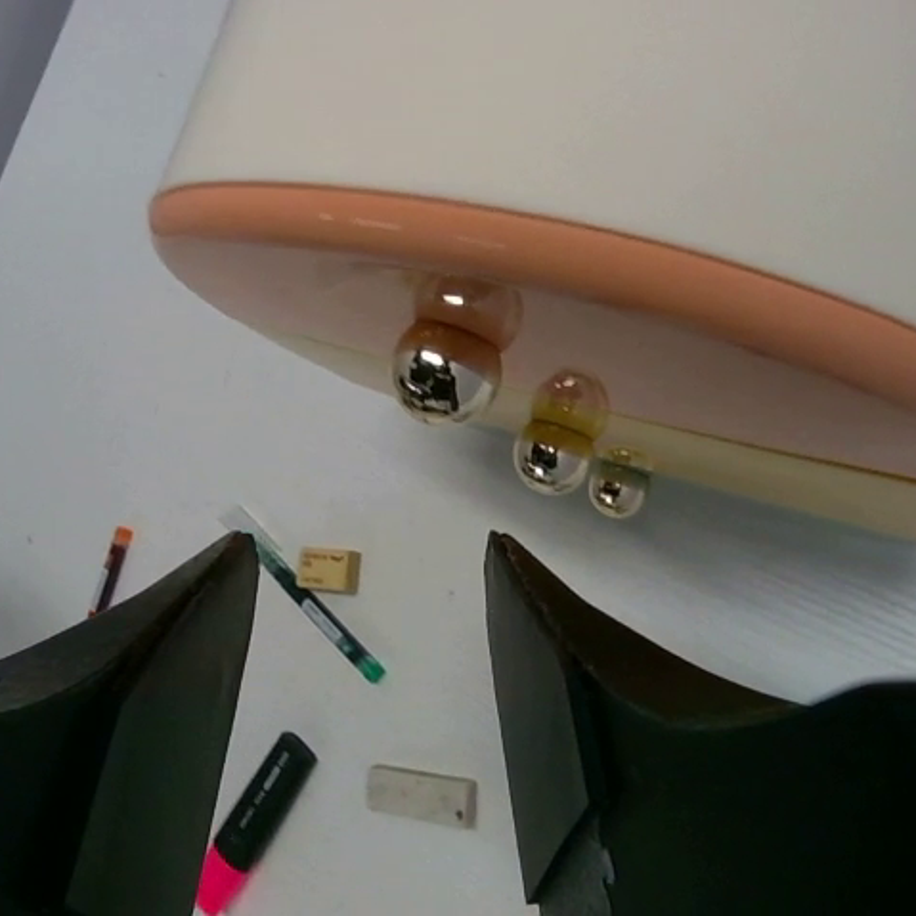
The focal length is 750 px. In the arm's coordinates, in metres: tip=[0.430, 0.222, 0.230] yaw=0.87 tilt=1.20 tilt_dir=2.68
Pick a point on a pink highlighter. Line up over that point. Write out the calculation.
Pink highlighter: pixel (241, 840)
Going straight down, the gripper lands at: (633, 610)
Error right in the picture ≈ -0.210 m
Error up in the picture ≈ -0.117 m
Picture right, in the arm's axes = (cos(yaw), sin(yaw)) = (cos(0.87), sin(0.87)) = (0.645, 0.764)
Picture up, in the arm's axes = (-sin(yaw), cos(yaw)) = (-0.764, 0.645)
Move = error right * picture right + error up * picture up = -0.210 * (0.645, 0.764) + (-0.117) * (-0.764, 0.645) = (-0.046, -0.236) m
New position = tip + move = (0.430, 0.222) + (-0.046, -0.236) = (0.384, -0.014) m
Distance to move = sqrt((-0.046)^2 + (-0.236)^2) = 0.240 m
Already lined up (within 0.02 m)? 0.240 >= 0.02, so no
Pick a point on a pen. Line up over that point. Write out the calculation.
Pen: pixel (276, 561)
Going straight down, the gripper lands at: (633, 610)
Error right in the picture ≈ -0.198 m
Error up in the picture ≈ 0.032 m
Picture right, in the arm's axes = (cos(yaw), sin(yaw)) = (cos(0.87), sin(0.87)) = (0.645, 0.764)
Picture up, in the arm's axes = (-sin(yaw), cos(yaw)) = (-0.764, 0.645)
Move = error right * picture right + error up * picture up = -0.198 * (0.645, 0.764) + 0.032 * (-0.764, 0.645) = (-0.152, -0.131) m
New position = tip + move = (0.430, 0.222) + (-0.152, -0.131) = (0.278, 0.091) m
Distance to move = sqrt((-0.152)^2 + (-0.131)^2) = 0.201 m
Already lined up (within 0.02 m)? 0.201 >= 0.02, so no
